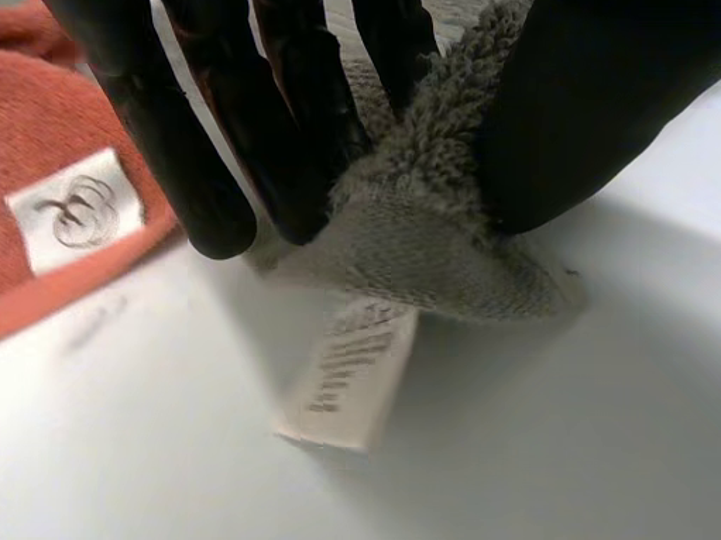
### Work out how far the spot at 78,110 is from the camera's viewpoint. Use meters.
Its depth is about 0.217 meters.

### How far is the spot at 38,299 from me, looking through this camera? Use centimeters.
22.4 centimeters, roughly.

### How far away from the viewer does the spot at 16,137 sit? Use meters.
Roughly 0.217 meters.

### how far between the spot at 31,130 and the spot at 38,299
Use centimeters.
They're about 6.8 centimeters apart.

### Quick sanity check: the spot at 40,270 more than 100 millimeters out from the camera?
Yes.

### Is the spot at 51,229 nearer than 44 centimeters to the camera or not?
Yes.

